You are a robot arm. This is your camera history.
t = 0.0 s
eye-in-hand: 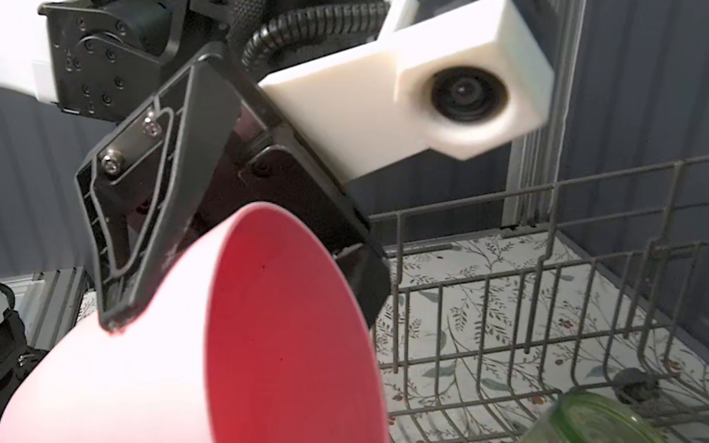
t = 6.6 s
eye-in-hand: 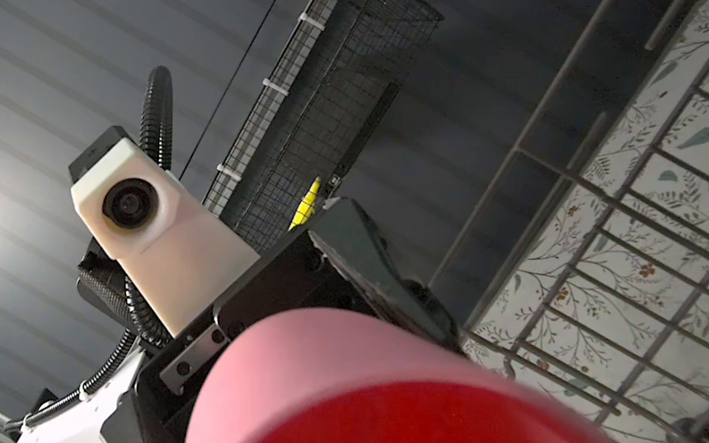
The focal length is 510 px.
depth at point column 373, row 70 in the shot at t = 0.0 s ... 16.9 centimeters
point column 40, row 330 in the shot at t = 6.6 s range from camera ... 69.9 centimeters
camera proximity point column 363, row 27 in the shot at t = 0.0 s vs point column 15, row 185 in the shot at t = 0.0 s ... point column 363, row 27 in the shot at t = 0.0 s
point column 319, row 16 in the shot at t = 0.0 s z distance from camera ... 19.3 centimeters
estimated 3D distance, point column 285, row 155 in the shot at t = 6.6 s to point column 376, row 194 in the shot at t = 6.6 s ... 15.3 centimeters
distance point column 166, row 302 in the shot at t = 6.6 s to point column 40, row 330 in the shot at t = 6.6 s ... 65.1 centimeters
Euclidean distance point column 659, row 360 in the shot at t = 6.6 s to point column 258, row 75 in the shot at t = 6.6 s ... 49.7 centimeters
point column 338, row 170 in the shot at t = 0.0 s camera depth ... 20.5 centimeters
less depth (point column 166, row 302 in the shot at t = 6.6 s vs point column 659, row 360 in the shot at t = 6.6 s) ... point column 166, row 302 in the shot at t = 6.6 s
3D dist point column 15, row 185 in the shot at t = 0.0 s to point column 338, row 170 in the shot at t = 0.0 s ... 70.8 centimeters
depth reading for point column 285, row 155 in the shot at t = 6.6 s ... 68.7 centimeters
